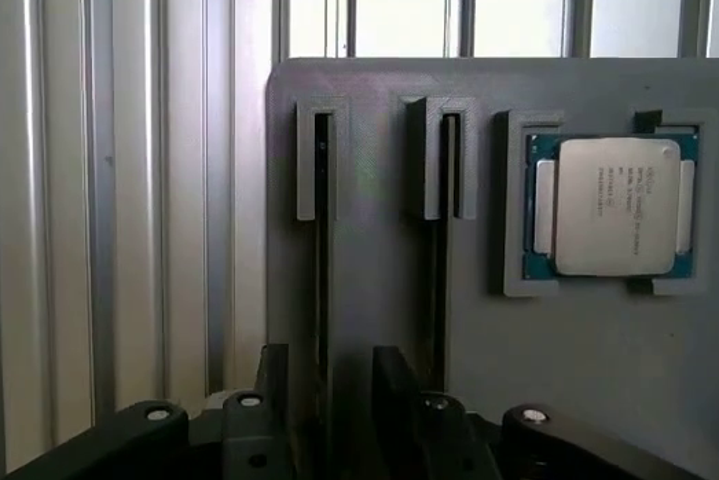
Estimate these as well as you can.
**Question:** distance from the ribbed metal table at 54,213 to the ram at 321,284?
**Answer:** My estimate is 0.095 m.

